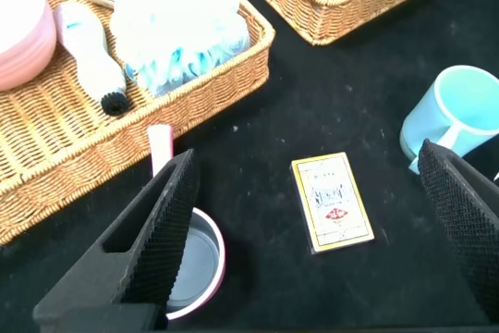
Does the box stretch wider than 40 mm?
yes
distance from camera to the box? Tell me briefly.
Depth: 304 mm.
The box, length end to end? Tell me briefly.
It's 97 mm long.
